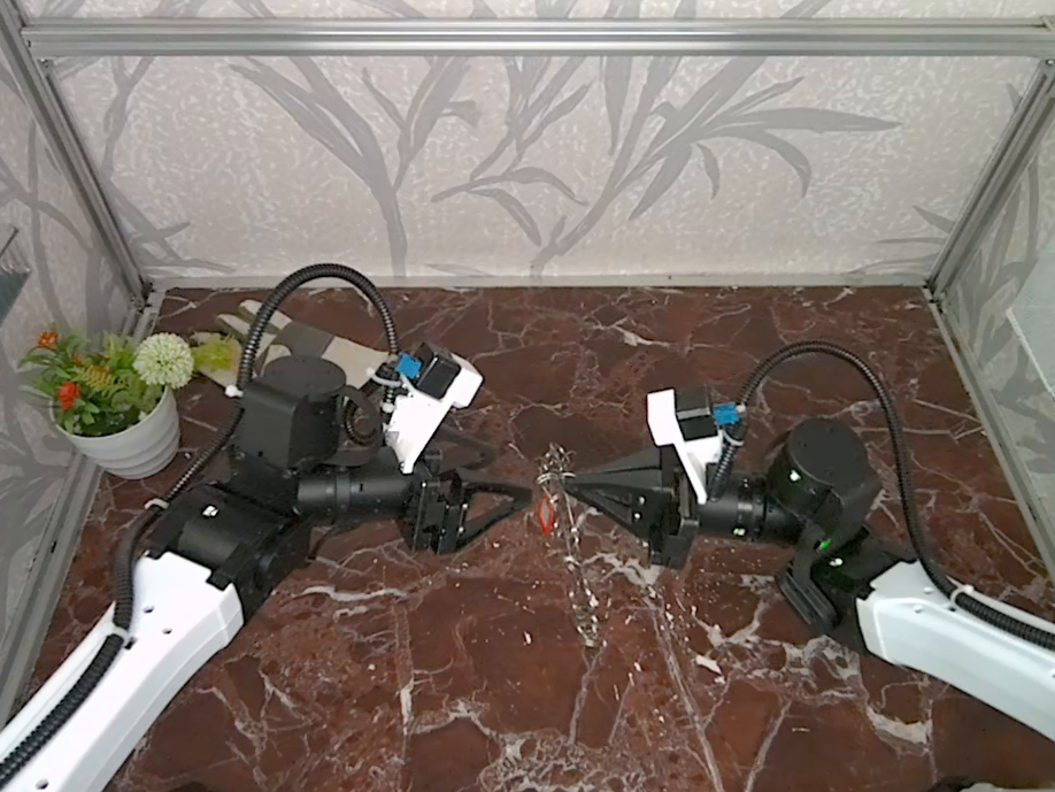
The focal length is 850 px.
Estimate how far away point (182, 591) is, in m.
0.505
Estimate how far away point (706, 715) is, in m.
0.855
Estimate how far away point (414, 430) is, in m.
0.629
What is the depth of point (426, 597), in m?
0.936
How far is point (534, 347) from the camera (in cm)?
117.1
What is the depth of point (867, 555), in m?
0.640
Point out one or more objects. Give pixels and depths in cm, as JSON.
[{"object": "artificial green plant with flowers", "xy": [101, 383], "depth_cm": 88.4}, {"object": "white ribbed plant pot", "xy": [138, 451], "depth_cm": 97.4}]
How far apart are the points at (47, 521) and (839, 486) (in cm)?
92.8
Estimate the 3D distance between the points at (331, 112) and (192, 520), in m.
0.666
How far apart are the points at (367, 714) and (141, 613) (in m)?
0.426
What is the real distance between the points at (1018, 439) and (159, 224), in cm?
120.8
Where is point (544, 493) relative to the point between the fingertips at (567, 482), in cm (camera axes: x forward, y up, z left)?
0.6, -1.1, 1.9
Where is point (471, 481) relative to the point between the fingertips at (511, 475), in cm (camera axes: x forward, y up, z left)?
-7.7, 0.6, 3.0
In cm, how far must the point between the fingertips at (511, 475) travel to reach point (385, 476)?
11.8
